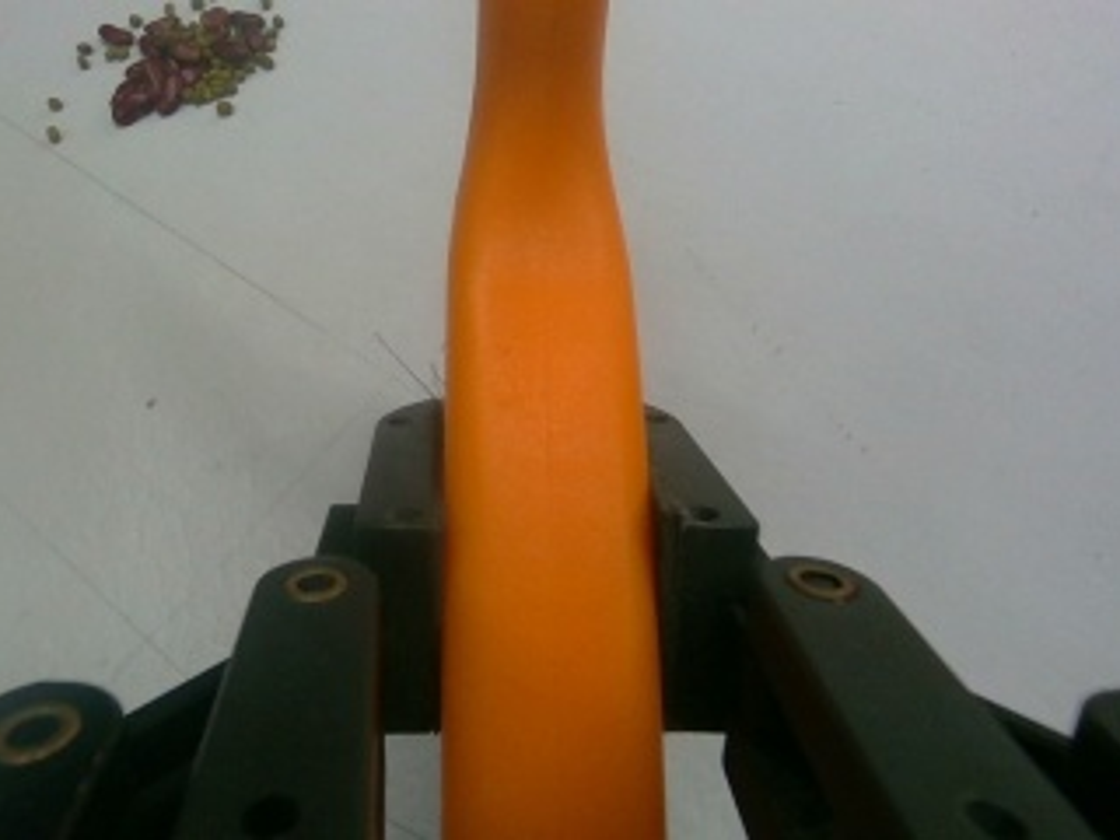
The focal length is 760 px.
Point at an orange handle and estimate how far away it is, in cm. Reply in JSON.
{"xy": [551, 586], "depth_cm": 7.8}
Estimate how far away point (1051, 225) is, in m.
0.228
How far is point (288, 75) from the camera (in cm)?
28.0
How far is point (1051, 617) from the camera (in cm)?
17.5
